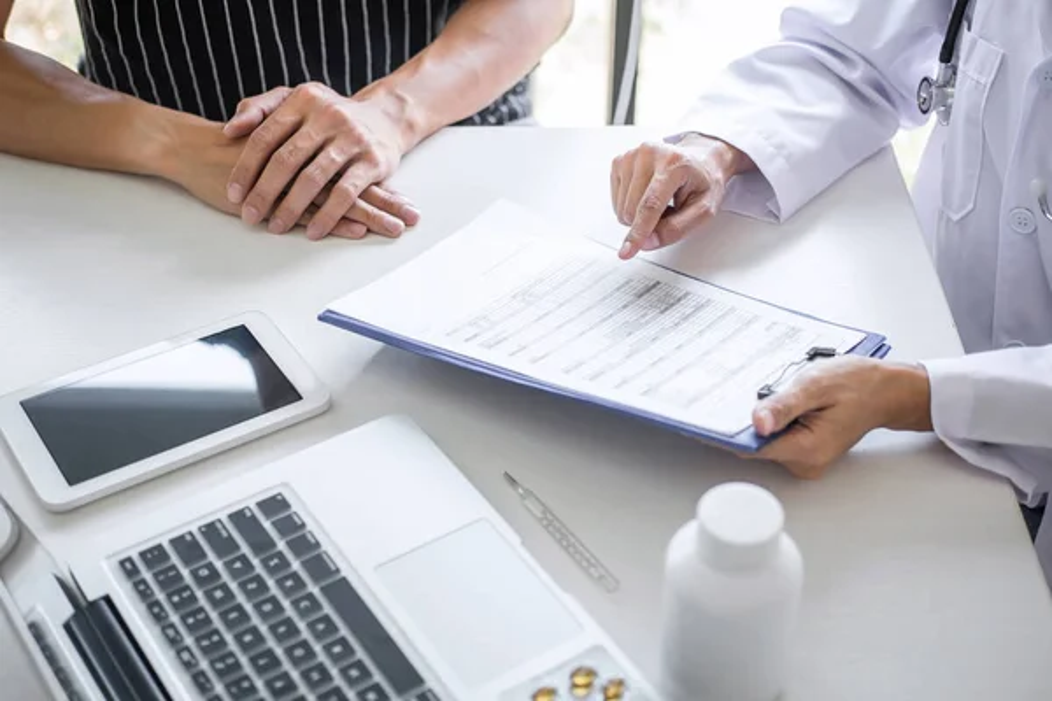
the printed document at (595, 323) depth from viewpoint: 44.7 in
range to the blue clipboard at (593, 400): 41.6 in
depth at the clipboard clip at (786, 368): 42.6 in
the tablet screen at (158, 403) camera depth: 43.4 in
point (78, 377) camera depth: 44.2 in
